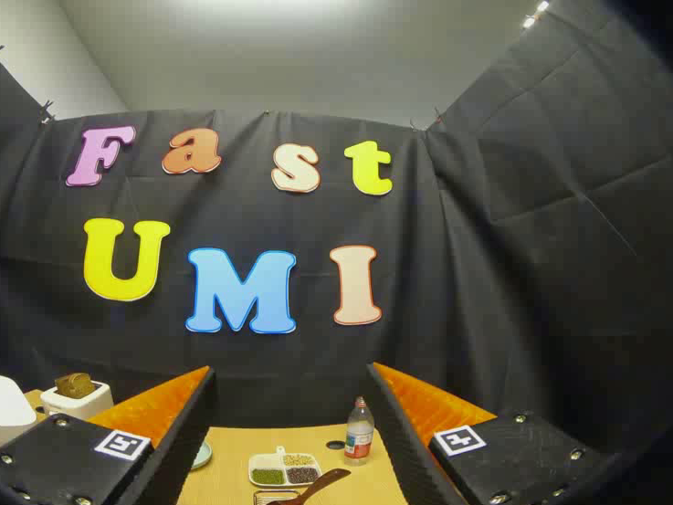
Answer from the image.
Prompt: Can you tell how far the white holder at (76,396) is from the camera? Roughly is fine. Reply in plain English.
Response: The estimated depth of the white holder at (76,396) from the camera is 388 mm.

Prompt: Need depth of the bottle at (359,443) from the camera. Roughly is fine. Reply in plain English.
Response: The distance from the camera to the bottle at (359,443) comes out to 525 mm.

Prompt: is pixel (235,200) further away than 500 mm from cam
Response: Yes

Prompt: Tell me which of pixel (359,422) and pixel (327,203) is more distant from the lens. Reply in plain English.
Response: Comparing how far pixel (359,422) and pixel (327,203) are from the camera, the farther is pixel (327,203).

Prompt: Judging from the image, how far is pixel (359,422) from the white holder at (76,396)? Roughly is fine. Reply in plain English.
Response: The estimated distance from the white holder at (76,396) to pixel (359,422) is 658 mm.

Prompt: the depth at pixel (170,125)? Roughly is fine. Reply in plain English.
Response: Pixel (170,125) lies at roughly 939 mm from the camera.

